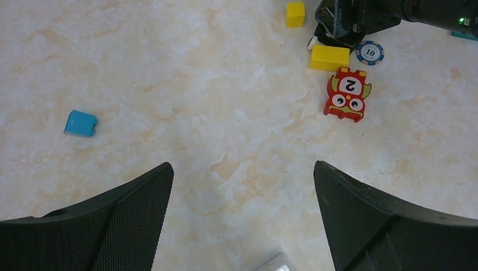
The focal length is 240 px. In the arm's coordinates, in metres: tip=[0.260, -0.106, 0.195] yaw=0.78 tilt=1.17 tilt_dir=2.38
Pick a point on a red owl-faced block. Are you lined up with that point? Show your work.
Red owl-faced block: at (349, 90)
Going straight down, the gripper lands at: (252, 191)
Offset right in the picture ≈ 0.134 m
Offset up in the picture ≈ 0.131 m
Picture right, in the arm's axes = (cos(yaw), sin(yaw)) = (cos(0.78), sin(0.78)) = (0.711, 0.703)
Picture up, in the arm's axes = (-sin(yaw), cos(yaw)) = (-0.703, 0.711)
Move = offset right * picture right + offset up * picture up = 0.134 * (0.711, 0.703) + 0.131 * (-0.703, 0.711) = (0.003, 0.187) m
New position = tip + move = (0.260, -0.106) + (0.003, 0.187) = (0.263, 0.081) m
Distance to move = sqrt(0.003^2 + 0.187^2) = 0.187 m
Lined up (within 0.02 m)? 0.187 >= 0.02, so no
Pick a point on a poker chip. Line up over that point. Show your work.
Poker chip: at (371, 53)
Going straight down, the gripper lands at: (252, 191)
Offset right in the picture ≈ 0.179 m
Offset up in the picture ≈ 0.197 m
Picture right, in the arm's axes = (cos(yaw), sin(yaw)) = (cos(0.78), sin(0.78)) = (0.711, 0.703)
Picture up, in the arm's axes = (-sin(yaw), cos(yaw)) = (-0.703, 0.711)
Move = offset right * picture right + offset up * picture up = 0.179 * (0.711, 0.703) + 0.197 * (-0.703, 0.711) = (-0.011, 0.266) m
New position = tip + move = (0.260, -0.106) + (-0.011, 0.266) = (0.249, 0.160) m
Distance to move = sqrt((-0.011)^2 + 0.266^2) = 0.266 m
Lined up to begin with (within 0.02 m)? 0.266 >= 0.02, so no
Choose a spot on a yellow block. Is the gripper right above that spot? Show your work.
Yellow block: at (329, 57)
Going straight down, the gripper lands at: (252, 191)
Offset right in the picture ≈ 0.110 m
Offset up in the picture ≈ 0.177 m
Picture right, in the arm's axes = (cos(yaw), sin(yaw)) = (cos(0.78), sin(0.78)) = (0.711, 0.703)
Picture up, in the arm's axes = (-sin(yaw), cos(yaw)) = (-0.703, 0.711)
Move = offset right * picture right + offset up * picture up = 0.110 * (0.711, 0.703) + 0.177 * (-0.703, 0.711) = (-0.046, 0.203) m
New position = tip + move = (0.260, -0.106) + (-0.046, 0.203) = (0.214, 0.097) m
Distance to move = sqrt((-0.046)^2 + 0.203^2) = 0.208 m
Lined up (within 0.02 m)? 0.208 >= 0.02, so no
